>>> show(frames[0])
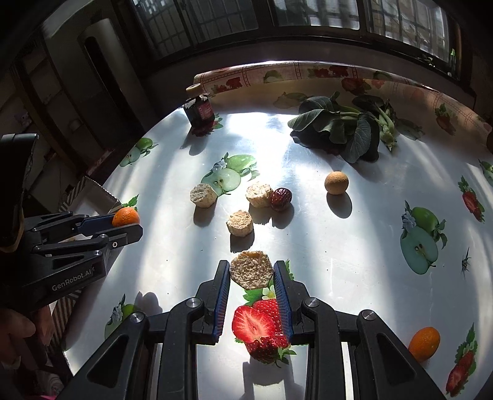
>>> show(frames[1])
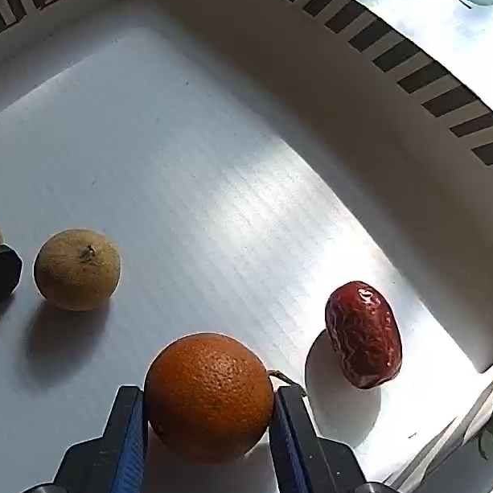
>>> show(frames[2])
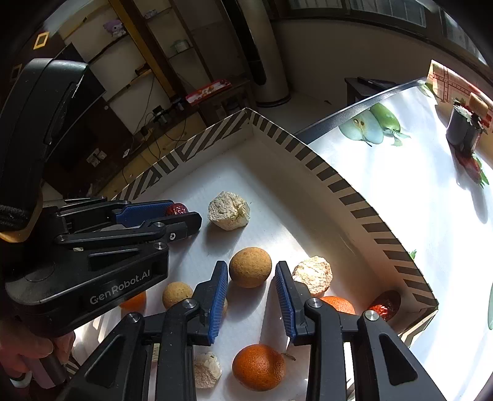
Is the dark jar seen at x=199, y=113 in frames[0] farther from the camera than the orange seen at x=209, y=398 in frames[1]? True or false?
True.
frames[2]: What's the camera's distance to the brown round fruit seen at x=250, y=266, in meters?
~0.110 metres.
